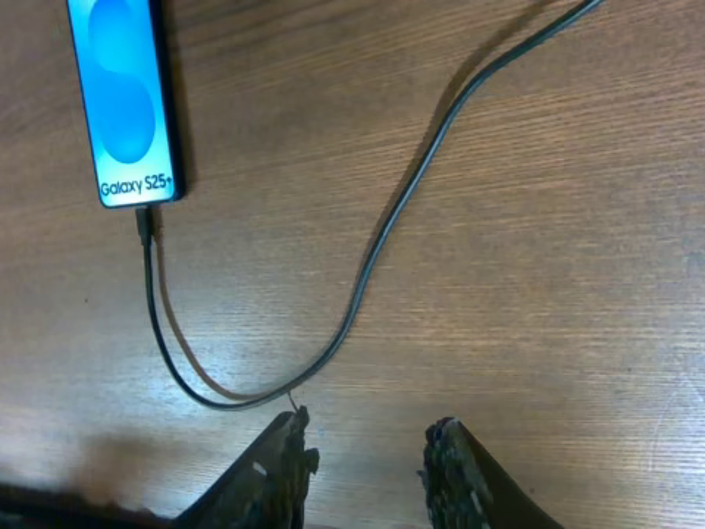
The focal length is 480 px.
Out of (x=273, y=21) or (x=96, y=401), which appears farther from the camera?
(x=96, y=401)

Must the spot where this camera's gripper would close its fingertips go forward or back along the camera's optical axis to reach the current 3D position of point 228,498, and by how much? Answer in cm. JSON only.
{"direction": "back", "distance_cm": 3.2}

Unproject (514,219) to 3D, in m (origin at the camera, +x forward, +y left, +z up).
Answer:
(0.225, -0.078, 0.022)

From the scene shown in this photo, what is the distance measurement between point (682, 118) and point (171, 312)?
31.3cm

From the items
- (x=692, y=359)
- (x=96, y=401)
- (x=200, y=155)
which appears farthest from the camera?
(x=96, y=401)

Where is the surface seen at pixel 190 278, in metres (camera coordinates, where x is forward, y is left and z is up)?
(0.322, 0.107, -0.009)

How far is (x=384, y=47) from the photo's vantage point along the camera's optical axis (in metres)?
0.239

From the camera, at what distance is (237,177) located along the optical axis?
11.48 inches

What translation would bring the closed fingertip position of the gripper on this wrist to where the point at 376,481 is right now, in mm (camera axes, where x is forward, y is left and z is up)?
(189, -11, -95)

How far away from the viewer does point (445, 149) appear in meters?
0.234

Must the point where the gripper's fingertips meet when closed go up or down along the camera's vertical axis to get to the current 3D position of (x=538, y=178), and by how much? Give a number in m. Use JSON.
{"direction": "up", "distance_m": 0.075}

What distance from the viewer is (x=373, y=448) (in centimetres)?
28.1

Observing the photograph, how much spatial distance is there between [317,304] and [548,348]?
12.8 centimetres

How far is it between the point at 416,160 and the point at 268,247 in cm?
10.5

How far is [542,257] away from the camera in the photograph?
22.2 cm

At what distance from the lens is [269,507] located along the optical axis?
0.239ft

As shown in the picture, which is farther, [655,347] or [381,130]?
[381,130]

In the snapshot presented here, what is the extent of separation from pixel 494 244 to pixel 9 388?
448mm

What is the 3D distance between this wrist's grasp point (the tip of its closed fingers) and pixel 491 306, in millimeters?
157

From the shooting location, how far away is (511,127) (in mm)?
219

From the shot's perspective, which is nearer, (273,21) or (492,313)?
(492,313)

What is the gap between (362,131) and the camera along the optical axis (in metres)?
0.252

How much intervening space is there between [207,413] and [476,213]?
0.230 metres

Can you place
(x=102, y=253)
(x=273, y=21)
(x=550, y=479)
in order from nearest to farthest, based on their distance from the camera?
1. (x=550, y=479)
2. (x=273, y=21)
3. (x=102, y=253)

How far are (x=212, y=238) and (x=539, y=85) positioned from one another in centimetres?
20.9

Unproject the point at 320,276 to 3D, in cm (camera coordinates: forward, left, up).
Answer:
(27.7, 1.8, -0.7)

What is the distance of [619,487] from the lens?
0.224 metres
